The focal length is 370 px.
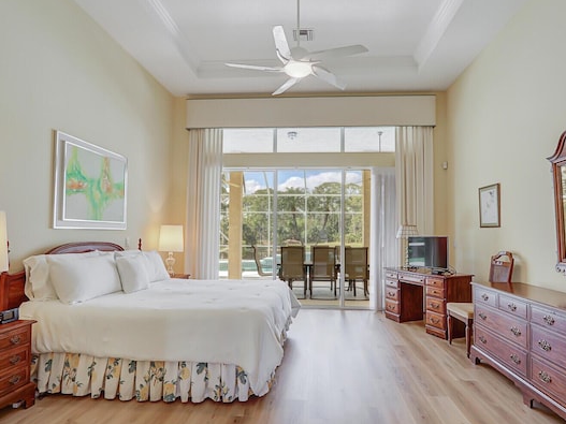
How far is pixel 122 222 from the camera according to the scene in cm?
457

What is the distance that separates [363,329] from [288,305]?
4.19ft

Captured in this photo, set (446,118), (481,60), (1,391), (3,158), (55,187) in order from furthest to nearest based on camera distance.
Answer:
(446,118) → (481,60) → (55,187) → (3,158) → (1,391)

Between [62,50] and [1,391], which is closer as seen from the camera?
[1,391]

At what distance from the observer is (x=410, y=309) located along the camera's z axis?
17.1 ft

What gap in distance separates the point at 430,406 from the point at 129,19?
15.0 ft

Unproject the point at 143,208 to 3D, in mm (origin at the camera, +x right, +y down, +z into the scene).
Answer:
(-1902, -42, 5121)

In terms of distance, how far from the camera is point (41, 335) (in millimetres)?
2787

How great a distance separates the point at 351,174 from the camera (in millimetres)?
6214

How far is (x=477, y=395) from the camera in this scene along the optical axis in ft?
9.05

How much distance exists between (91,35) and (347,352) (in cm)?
426

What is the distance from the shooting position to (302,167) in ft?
20.2

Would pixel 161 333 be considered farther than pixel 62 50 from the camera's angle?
No

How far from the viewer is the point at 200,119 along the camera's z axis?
6.00 metres

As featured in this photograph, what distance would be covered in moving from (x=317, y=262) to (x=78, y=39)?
4444mm

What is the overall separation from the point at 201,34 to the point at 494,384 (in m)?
4.85

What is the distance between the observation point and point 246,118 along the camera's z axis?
19.3 ft

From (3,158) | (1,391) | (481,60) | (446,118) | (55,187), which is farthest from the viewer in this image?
(446,118)

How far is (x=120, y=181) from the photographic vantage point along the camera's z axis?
14.8 ft

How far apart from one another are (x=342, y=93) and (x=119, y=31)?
125 inches

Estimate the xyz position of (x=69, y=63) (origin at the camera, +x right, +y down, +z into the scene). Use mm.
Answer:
(-2056, -1426, 3656)

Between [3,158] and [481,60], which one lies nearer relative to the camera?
[3,158]

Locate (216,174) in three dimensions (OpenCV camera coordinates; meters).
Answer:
(-1.07, -0.60, 6.00)
